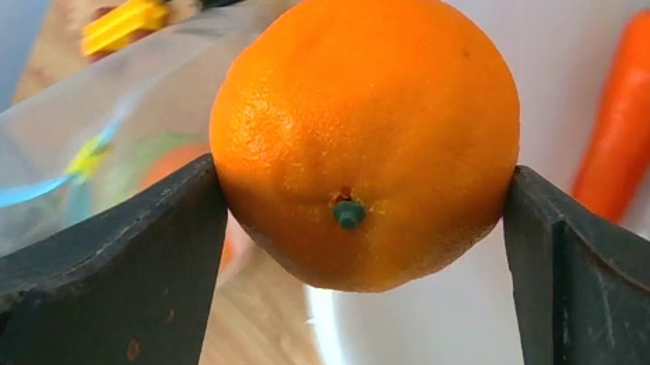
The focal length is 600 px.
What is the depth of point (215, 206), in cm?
13.7
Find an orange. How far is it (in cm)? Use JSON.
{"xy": [364, 116], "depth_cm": 11.6}
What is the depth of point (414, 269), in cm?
12.8
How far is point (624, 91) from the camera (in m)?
0.268
